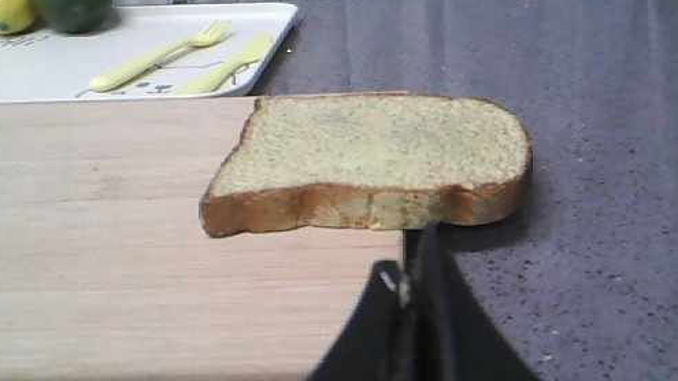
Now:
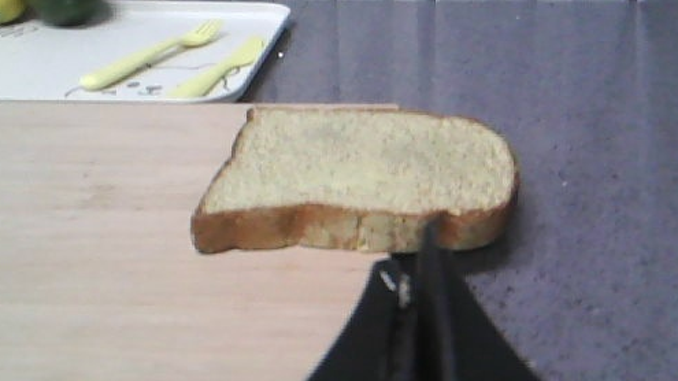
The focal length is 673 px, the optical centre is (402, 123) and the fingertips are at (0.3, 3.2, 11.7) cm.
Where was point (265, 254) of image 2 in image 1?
[275, 235]
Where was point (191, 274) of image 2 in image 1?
[201, 257]
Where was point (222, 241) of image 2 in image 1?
[232, 224]
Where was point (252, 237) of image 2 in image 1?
[262, 219]
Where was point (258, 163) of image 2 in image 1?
[266, 148]
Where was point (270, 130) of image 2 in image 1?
[278, 118]
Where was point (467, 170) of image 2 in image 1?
[479, 147]
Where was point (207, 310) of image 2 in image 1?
[218, 290]
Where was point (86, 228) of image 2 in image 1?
[96, 218]
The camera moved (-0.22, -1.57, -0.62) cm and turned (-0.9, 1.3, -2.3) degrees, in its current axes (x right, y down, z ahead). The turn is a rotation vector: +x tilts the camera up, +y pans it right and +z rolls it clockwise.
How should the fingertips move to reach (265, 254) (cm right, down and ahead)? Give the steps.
Match in image 1: (275, 235)
Lens distortion: small
Without the rotation = (275, 235) rotated by (0.9, -1.3, 2.3) degrees = (255, 219)
Parallax in y = 219 - 254 = -35 px
Pixels from centre = 219 - 123 = 96 px
Depth = (focal length * move down - pixels from centre * move ahead) / parallax = (673 * (-1.57) - 96 * (-0.62)) / (-35) = (-1056.61 - (-59.52)) / (-35) = -997.09 / (-35) = 28.5 cm
Right of the camera = (x - centre x) * depth / focal length = (265 - 402) * 28.5 / 673 = -5.8 cm
Down from the camera = (y - centre y) * depth / focal length = (254 - 123) * 28.5 / 673 = 5.5 cm
Offset = (right, down, depth) - fingertips = (-5.8, 5.5, 28.5) - (0.3, 3.2, 11.7) = (-6.1, 2.3, 16.8) cm
Between the fingers? no
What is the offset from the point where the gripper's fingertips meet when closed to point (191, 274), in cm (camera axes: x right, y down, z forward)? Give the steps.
Match in image 1: (201, 257)
Lens distortion: small
Without the rotation = (201, 257) rotated by (0.9, -1.3, 2.3) degrees = (180, 238)
Parallax in y = 238 - 274 = -36 px
Pixels from centre = 238 - 123 = 115 px
Depth = (focal length * move down - pixels from centre * move ahead) / parallax = (673 * (-1.57) - 115 * (-0.62)) / (-36) = (-1056.61 - (-71.3)) / (-36) = -985.31 / (-36) = 27.4 cm
Right of the camera = (x - centre x) * depth / focal length = (191 - 402) * 27.4 / 673 = -8.6 cm
Down from the camera = (y - centre y) * depth / focal length = (274 - 123) * 27.4 / 673 = 6.1 cm
Offset = (right, down, depth) - fingertips = (-8.6, 6.1, 27.4) - (0.3, 3.2, 11.7) = (-8.9, 2.9, 15.7) cm
Between the fingers? no
